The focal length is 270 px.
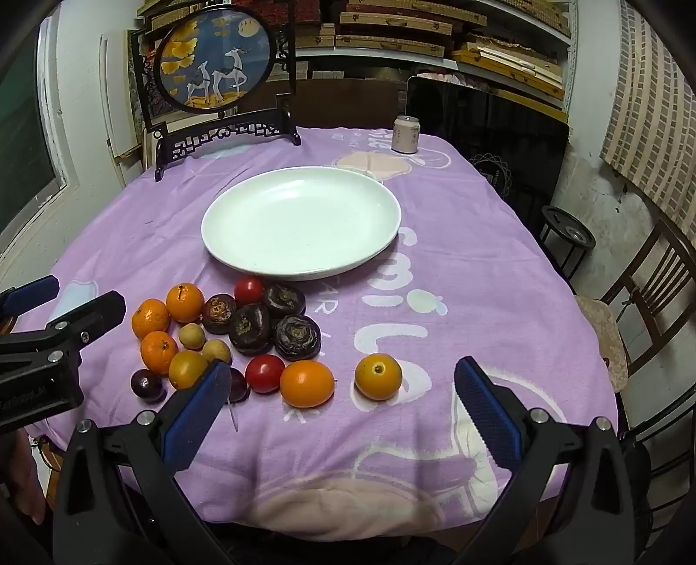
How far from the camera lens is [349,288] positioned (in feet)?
0.906

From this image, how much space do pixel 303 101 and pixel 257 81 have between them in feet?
2.313

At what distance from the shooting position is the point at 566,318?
0.234m

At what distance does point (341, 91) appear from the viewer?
105.1cm

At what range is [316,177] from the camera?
0.410m

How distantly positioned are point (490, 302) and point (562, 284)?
13.7 cm

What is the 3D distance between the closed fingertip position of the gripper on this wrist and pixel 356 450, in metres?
0.086

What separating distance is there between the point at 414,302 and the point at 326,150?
0.475 meters

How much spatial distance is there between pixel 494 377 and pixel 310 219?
0.291m

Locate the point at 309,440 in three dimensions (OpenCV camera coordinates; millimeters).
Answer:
(-26, 112, 168)

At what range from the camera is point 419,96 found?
974 millimetres

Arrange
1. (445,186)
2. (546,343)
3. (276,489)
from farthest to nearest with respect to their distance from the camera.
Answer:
(445,186)
(546,343)
(276,489)

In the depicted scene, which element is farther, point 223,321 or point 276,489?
point 223,321

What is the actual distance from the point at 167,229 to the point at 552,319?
0.534 metres

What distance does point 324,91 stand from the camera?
41.50 inches

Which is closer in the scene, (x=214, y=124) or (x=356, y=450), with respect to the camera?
(x=356, y=450)

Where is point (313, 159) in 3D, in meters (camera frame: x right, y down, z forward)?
(-0.066, -0.267, 0.529)

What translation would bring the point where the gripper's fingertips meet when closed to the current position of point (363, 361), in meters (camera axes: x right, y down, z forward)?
(0.013, 0.021, 0.064)

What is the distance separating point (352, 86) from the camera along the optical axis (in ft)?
3.382

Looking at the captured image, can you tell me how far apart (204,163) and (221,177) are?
0.147 meters

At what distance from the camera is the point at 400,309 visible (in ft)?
0.840

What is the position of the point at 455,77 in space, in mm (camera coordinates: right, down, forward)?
(561, -1050, 971)

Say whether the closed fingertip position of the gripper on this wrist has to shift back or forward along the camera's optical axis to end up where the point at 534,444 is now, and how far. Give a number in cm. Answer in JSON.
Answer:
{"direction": "back", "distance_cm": 7.9}

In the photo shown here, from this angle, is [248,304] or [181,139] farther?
[181,139]

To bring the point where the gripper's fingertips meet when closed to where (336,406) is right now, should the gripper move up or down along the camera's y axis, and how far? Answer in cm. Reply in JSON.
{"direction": "down", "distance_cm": 5.6}

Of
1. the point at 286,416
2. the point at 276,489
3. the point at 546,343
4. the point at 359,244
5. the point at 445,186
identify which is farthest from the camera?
the point at 445,186

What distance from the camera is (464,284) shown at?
0.280m
